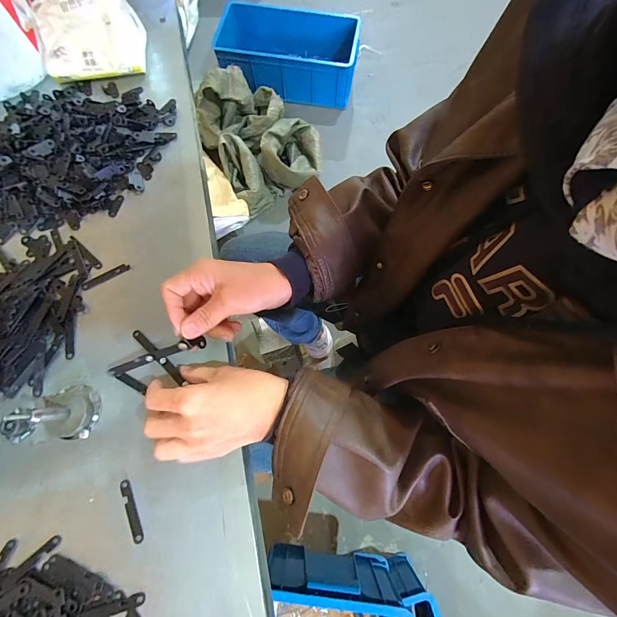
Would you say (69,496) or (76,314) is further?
(76,314)

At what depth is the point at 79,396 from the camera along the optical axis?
31.9 centimetres

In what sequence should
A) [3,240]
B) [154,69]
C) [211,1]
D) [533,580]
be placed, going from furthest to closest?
1. [211,1]
2. [154,69]
3. [3,240]
4. [533,580]

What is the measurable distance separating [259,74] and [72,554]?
62.02 inches

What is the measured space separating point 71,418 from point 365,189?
0.355 meters

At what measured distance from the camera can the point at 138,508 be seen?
11.81 inches

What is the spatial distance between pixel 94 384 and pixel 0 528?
0.437ft

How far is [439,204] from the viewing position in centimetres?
24.4

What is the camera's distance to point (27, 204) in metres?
0.364

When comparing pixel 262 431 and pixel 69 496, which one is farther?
pixel 69 496

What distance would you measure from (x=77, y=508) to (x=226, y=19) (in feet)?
5.648

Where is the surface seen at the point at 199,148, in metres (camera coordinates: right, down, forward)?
(-0.144, -0.213, 0.411)

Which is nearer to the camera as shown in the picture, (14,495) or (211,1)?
(14,495)

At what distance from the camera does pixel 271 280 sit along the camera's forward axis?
0.282 m

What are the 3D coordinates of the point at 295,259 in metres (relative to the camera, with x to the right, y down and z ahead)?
(-0.012, -0.047, 0.294)

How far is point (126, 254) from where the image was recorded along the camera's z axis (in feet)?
1.184

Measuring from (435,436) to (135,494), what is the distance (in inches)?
10.78

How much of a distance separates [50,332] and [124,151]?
0.230 meters

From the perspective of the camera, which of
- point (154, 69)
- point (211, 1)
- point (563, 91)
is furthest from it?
point (211, 1)

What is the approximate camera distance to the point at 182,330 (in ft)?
0.904

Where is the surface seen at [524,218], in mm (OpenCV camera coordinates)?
(125, -53, 177)

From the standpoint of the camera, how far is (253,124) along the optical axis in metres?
1.230

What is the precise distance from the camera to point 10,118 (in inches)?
15.19
